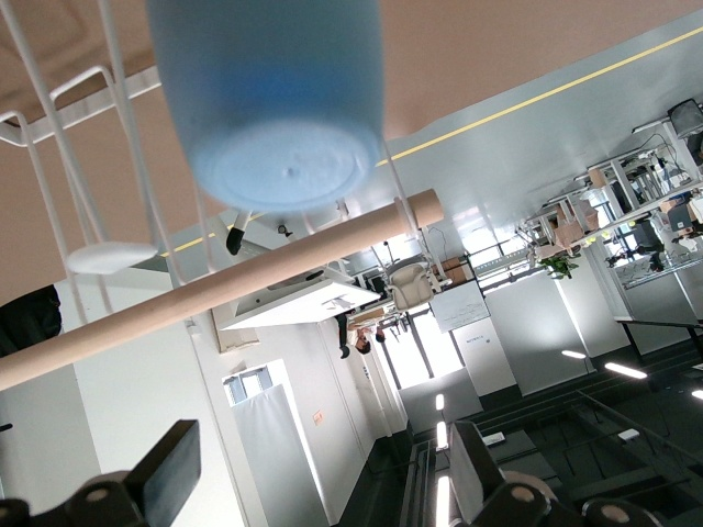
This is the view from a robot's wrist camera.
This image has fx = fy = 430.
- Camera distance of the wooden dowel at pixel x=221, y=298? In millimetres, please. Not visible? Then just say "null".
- The wooden dowel at pixel x=221, y=298 sits 185 mm from the camera.
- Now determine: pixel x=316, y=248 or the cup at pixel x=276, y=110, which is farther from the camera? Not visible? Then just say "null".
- Of pixel x=316, y=248 and the cup at pixel x=276, y=110, the more remote from the camera is pixel x=316, y=248.
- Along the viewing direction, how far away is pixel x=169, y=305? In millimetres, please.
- The range from the camera to pixel x=169, y=305 is 181 mm.
